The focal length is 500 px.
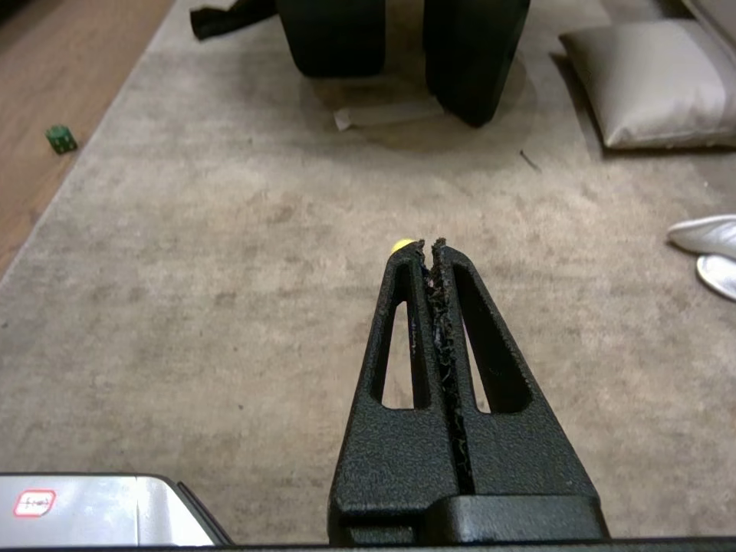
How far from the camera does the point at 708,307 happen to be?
2.764ft

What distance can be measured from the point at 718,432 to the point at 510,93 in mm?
905

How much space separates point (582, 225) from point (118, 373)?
2.858 feet

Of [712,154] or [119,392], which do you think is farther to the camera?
[712,154]

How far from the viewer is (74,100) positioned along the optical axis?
4.246 ft

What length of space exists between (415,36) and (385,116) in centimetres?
40.8

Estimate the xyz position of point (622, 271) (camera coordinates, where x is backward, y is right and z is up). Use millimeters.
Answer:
(-897, 464, 10)

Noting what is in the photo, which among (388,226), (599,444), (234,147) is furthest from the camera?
(234,147)

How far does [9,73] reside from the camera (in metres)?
1.384

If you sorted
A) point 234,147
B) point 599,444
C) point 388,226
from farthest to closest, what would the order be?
1. point 234,147
2. point 388,226
3. point 599,444

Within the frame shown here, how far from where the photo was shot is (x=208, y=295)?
87.9cm

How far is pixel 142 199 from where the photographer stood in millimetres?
1040

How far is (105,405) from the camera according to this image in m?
0.750

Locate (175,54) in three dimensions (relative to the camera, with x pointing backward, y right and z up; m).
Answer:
(-1.434, -0.556, 0.640)

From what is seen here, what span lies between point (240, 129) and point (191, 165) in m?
0.155

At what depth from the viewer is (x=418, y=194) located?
103.2cm

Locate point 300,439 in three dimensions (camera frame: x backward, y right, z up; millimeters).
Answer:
(-709, -98, -232)

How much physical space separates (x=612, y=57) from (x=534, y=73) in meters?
0.213

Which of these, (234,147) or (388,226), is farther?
(234,147)

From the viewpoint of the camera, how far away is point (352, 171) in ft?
3.550

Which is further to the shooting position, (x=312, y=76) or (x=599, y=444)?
(x=312, y=76)

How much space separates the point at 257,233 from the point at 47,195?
1.587 ft

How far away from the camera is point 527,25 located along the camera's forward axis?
1.491 meters
